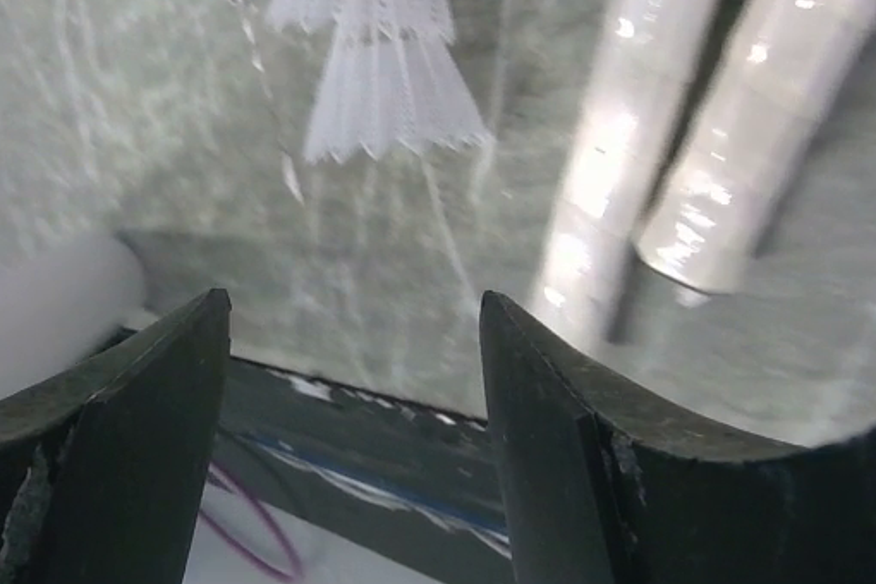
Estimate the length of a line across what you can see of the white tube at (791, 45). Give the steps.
Actual span ≈ 2.6 cm
Opposite edges: (739, 21), (848, 73)
Span in the image = √((848 - 739)² + (73 - 21)²) = 121 px
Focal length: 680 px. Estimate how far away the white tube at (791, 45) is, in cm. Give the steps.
Distance from the camera = focal length · actual span / span in the image = 680 · 2.6 / 121 = 14.6 cm
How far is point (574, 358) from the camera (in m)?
0.101
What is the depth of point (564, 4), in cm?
20.3
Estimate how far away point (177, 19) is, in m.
0.323
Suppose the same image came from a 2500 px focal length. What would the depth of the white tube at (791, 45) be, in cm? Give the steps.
Distance from the camera = focal length · actual span / span in the image = 2500 · 2.6 / 121 = 53.7 cm
